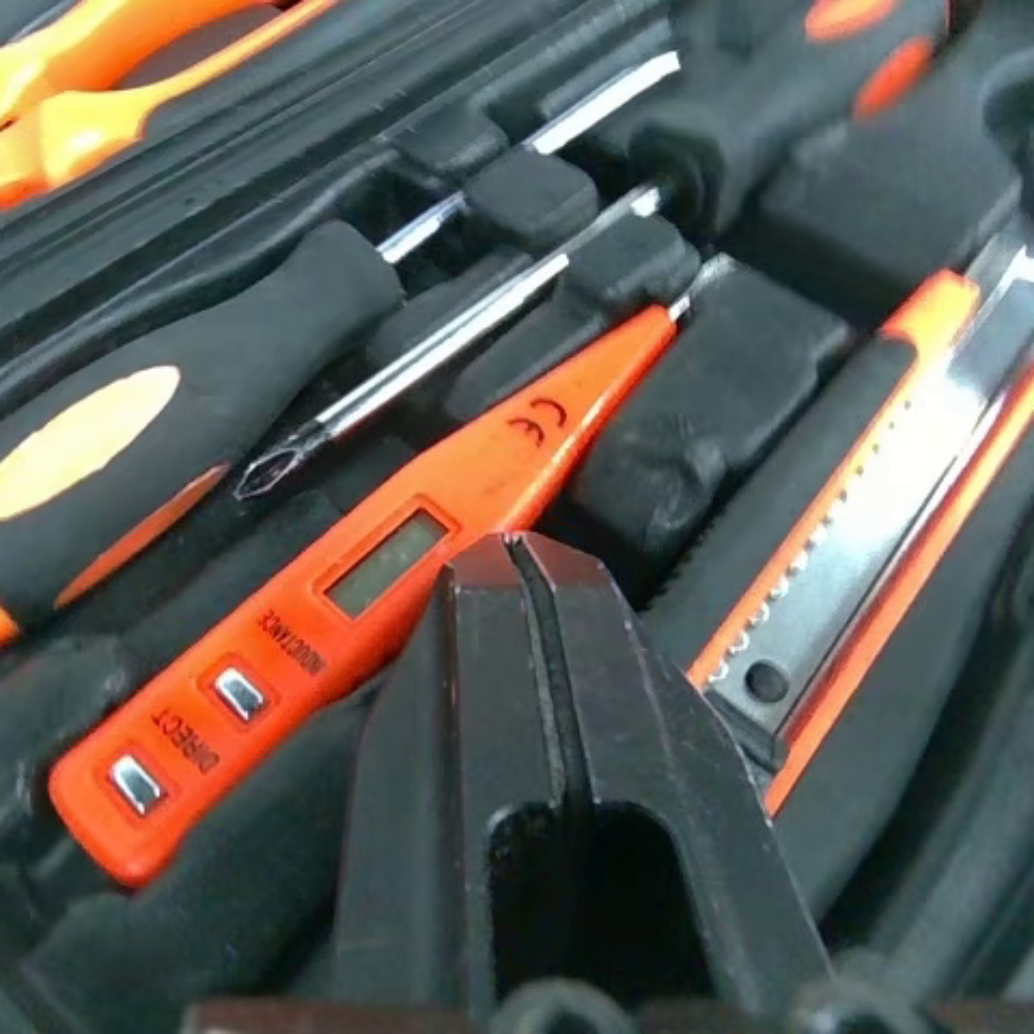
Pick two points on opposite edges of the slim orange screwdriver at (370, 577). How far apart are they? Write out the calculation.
Actual size ≈ 10.0 cm
Edge pixels: (81, 841), (665, 308)
Size in the image = sqrt((665 - 81)^2 + (841 - 308)^2) = 791 px
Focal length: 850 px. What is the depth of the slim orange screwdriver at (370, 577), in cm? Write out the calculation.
Distance = focal length * actual size / size in the image = 850 * 10.0 / 791 = 10.7 cm
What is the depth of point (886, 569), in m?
0.102
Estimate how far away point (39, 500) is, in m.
0.101
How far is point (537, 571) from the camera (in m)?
0.089
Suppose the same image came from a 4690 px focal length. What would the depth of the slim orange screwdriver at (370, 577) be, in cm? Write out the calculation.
Distance = focal length * actual size / size in the image = 4690 * 10.0 / 791 = 59.3 cm
